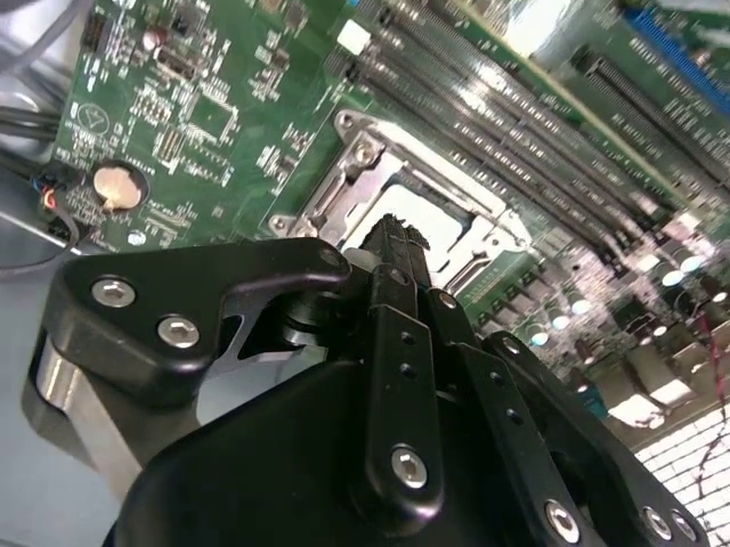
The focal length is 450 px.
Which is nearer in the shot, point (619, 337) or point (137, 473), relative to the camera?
point (137, 473)

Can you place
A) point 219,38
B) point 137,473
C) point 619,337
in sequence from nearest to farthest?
point 137,473 < point 219,38 < point 619,337

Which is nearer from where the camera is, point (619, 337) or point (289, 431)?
point (289, 431)

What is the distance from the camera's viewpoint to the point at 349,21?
14.2 cm

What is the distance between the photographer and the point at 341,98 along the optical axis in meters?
0.172

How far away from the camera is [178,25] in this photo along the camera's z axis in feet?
0.518

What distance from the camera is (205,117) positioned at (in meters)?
0.179

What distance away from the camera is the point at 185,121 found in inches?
7.09

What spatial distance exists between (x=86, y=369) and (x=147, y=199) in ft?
0.497

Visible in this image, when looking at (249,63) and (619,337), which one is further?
(619,337)

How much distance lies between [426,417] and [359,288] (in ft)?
0.157

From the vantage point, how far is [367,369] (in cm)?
8.2

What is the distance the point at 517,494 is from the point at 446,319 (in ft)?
0.174

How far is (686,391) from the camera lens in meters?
0.216

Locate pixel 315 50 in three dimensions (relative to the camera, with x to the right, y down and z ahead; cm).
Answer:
(-1.7, -8.0, 16.3)

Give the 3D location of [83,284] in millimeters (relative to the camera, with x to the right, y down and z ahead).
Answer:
(-43, 2, 69)

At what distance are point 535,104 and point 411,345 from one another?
121 millimetres

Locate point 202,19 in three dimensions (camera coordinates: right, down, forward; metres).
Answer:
(-0.057, -0.089, 0.159)

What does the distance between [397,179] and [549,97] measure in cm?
6.3

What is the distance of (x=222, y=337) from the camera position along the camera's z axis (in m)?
0.092

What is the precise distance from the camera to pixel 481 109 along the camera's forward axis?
6.69 inches

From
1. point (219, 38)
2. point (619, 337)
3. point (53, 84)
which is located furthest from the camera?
point (619, 337)

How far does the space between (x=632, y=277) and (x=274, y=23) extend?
0.572 ft
